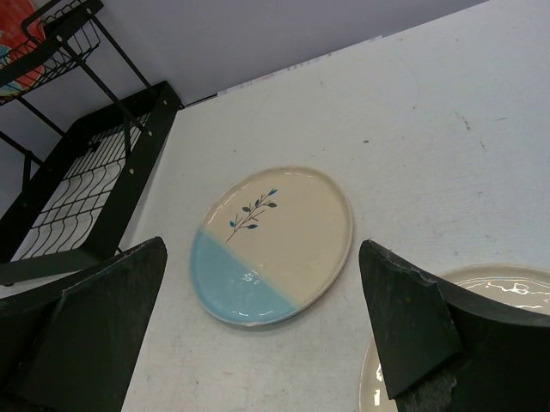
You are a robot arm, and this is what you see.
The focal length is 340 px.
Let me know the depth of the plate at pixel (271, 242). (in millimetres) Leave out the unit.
391
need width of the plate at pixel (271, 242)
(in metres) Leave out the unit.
0.204
